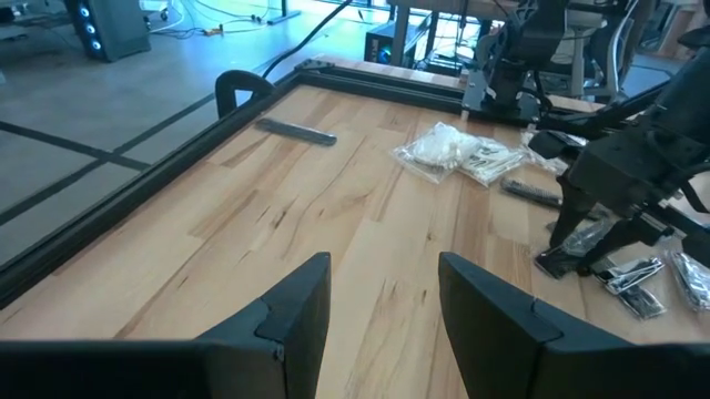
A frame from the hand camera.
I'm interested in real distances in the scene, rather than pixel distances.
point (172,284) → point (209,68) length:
127 inches
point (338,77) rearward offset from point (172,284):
14 inches
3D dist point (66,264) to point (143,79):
119 inches
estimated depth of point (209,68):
121 inches
